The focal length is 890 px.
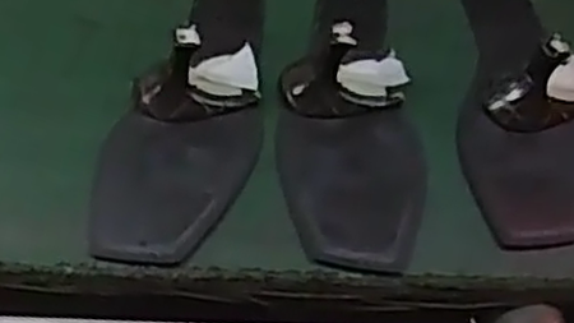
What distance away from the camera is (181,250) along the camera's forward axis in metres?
0.487

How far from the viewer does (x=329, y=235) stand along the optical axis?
1.615ft

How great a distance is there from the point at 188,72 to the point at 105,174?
7.9 centimetres

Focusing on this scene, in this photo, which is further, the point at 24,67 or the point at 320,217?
the point at 24,67

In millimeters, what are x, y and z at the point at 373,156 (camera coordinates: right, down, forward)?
(52, -3, 530)

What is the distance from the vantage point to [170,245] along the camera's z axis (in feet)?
1.604

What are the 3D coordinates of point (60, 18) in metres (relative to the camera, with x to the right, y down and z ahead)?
(-0.148, -0.093, 0.586)

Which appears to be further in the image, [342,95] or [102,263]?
[342,95]

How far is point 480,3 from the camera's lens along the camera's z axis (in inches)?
24.44

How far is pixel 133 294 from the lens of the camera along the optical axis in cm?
47.3

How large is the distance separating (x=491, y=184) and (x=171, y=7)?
0.793ft

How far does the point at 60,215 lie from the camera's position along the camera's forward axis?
500 mm

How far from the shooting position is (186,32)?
51.9cm

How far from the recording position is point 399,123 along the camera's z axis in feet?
1.790

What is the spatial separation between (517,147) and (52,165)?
27.9 cm

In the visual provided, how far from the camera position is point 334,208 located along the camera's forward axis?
504 mm

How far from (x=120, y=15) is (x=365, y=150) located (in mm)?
189

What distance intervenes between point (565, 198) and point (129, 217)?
253mm

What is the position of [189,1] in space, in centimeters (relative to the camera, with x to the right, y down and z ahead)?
(-6.5, -10.7, 60.1)

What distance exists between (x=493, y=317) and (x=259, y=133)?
17.4cm
